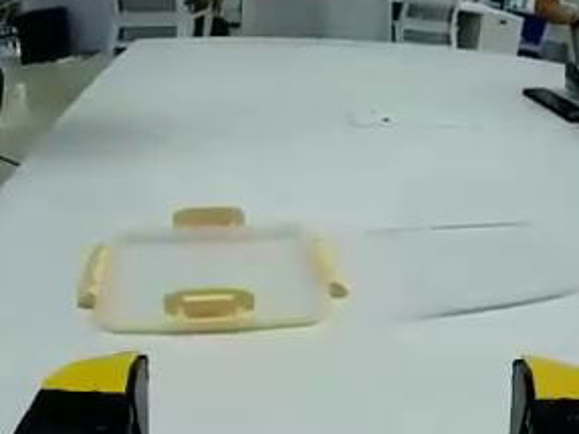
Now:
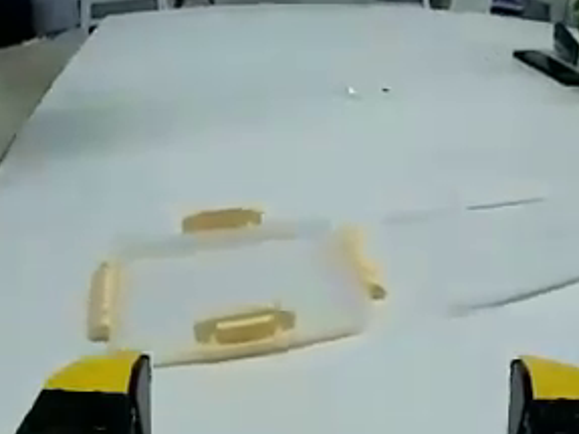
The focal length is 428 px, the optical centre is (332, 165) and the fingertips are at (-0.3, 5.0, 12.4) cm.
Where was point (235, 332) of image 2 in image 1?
[199, 306]
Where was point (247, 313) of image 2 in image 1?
[211, 290]
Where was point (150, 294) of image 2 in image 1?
[134, 273]
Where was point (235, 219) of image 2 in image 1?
[220, 217]
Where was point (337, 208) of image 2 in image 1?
[322, 218]
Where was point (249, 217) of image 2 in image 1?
[233, 216]
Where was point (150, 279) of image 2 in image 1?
[136, 261]
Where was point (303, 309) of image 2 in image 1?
[263, 298]
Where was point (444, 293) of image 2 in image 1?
[405, 298]
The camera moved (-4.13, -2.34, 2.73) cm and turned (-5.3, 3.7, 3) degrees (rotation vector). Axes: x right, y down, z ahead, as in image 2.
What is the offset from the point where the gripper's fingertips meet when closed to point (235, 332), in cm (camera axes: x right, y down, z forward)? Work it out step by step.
In image 1: (199, 306)
Lens distortion: significant, but it mostly cancels in the depth
With the camera's turn undone = (199, 306) rotated by (5.3, -3.7, -3) degrees = (179, 273)
Disparity in y = 273 - 332 = -59 px
Pixels from centre = 273 - 165 = 108 px
Depth = (focal length * move down - pixels from centre * move ahead) / disparity = (428 * (-2.34) - 108 * 2.73) / (-59) = (-1001.52 - 294.84) / (-59) = -1296.36 / (-59) = 22.0 cm
Right of the camera: about -5.4 cm
Down from the camera: about 9.2 cm
From the fingertips = (right, down, depth) - fingertips = (-5.4, 9.2, 22.0) - (-0.3, 5.0, 12.4) = (-5.1, 4.2, 9.6) cm
If I closed now, would that point be between the fingertips? no
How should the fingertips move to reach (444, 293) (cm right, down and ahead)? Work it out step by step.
In image 1: (405, 298)
Lens distortion: small
With the camera's turn undone = (405, 298) rotated by (5.3, -3.7, -3) degrees = (381, 252)
Disparity in x = 381 - 444 = -63 px
Pixels from centre = 381 - 332 = 49 px
Depth = (focal length * move right - pixels from centre * move ahead) / disparity = (428 * (-4.13) - 49 * 2.73) / (-63) = (-1767.64 - 133.77) / (-63) = -1901.41 / (-63) = 30.2 cm
Right of the camera: about 8.4 cm
Down from the camera: about 9.6 cm
From the fingertips = (right, down, depth) - fingertips = (8.4, 9.6, 30.2) - (-0.3, 5.0, 12.4) = (8.7, 4.6, 17.8) cm
If I closed now, would that point be between the fingertips? no
